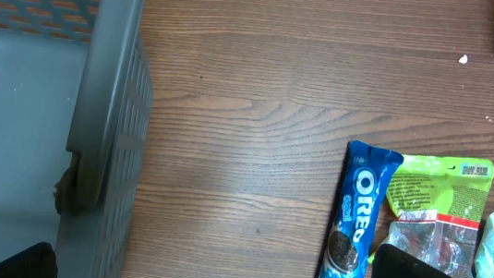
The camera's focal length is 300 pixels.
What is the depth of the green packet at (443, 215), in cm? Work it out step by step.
Physical size ≈ 10.7 cm
Opposite edges: (390, 205), (479, 222)
Size in the image = sqrt((479 - 390)^2 + (222 - 205)^2) = 91 px
Depth = focal length * physical size / size in the image = 300 * 10.7 / 91 = 35.3 cm
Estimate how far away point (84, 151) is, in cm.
11.2
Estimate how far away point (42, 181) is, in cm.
36.3
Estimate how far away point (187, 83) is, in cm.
39.4
